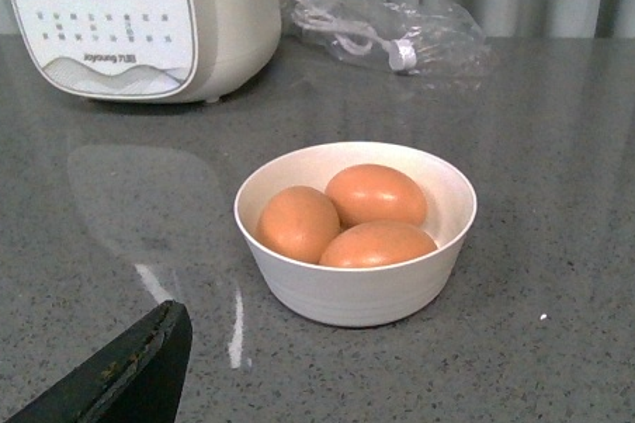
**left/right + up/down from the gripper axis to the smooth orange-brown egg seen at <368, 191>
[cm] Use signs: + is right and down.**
-0.5, 8.0

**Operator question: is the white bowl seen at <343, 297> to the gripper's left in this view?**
yep

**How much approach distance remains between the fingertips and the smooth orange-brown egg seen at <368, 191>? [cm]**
18.3

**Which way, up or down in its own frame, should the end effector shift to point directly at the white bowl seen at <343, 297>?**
down

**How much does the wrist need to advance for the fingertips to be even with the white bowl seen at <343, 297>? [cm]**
11.1

